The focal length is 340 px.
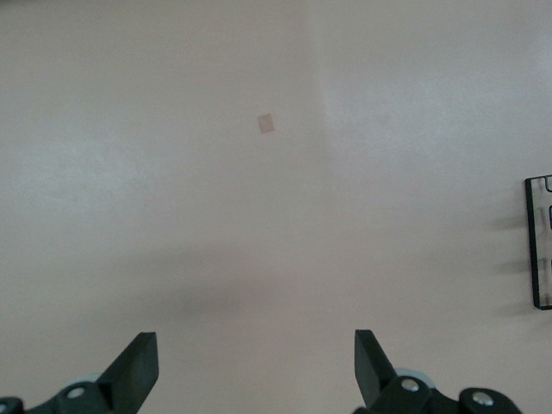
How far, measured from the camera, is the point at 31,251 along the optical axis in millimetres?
600

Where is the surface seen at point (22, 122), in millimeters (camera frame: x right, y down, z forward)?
(-446, -155, 578)

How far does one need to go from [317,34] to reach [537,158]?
416 millimetres

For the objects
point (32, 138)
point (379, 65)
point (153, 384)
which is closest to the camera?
point (153, 384)

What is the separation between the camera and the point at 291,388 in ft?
1.982

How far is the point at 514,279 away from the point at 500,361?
15.0 cm

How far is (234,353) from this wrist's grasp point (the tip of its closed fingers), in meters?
0.485

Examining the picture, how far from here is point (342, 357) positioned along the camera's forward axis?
0.595 metres

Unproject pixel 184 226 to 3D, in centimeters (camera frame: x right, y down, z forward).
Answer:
(-16.5, 2.7, 58.4)

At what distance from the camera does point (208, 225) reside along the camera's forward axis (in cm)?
58.2

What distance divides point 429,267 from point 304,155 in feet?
0.951

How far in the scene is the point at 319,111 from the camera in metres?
0.556

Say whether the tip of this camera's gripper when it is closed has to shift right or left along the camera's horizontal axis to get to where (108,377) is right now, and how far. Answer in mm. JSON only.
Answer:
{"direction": "left", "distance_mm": 49}

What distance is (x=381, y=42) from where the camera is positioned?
1.776 ft

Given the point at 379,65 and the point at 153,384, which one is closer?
the point at 153,384

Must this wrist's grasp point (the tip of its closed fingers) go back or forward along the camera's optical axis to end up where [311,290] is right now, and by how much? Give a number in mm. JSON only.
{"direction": "forward", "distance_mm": 421}

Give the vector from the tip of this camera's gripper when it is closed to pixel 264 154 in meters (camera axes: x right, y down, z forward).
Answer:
(-0.014, -0.157, 0.402)

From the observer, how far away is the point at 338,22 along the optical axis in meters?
0.541

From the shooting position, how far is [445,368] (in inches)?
23.18

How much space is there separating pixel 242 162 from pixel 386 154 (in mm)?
242

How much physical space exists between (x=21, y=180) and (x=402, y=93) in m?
0.677

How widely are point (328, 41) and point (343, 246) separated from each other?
0.341m

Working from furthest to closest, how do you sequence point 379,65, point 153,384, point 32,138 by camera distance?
point 32,138, point 379,65, point 153,384

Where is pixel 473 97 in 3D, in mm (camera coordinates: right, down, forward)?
(319, -185, 544)

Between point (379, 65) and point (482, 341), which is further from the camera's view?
point (482, 341)

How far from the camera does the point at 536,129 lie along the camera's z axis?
0.544 metres

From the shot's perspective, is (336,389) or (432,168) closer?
(432,168)
